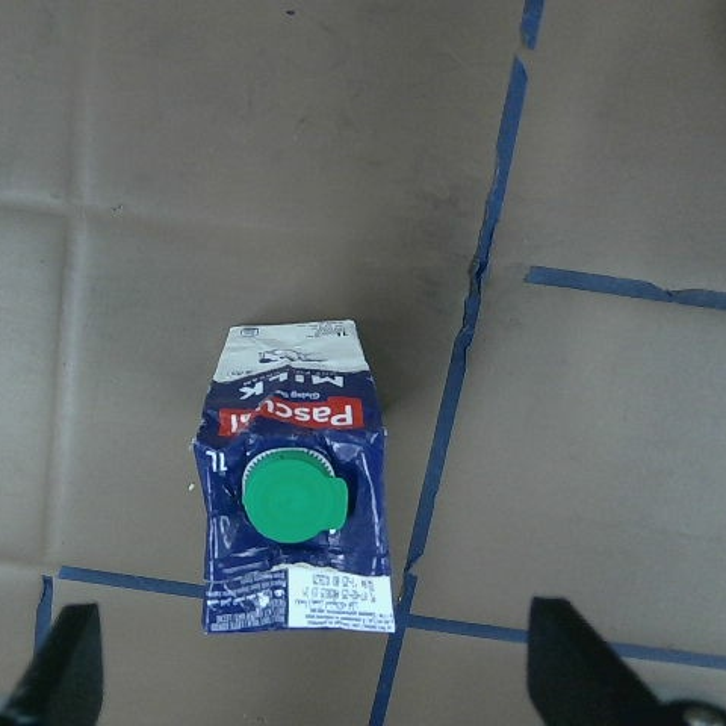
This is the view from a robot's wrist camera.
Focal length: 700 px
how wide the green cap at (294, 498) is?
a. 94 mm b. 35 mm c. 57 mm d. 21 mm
b

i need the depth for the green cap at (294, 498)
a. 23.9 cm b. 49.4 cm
a

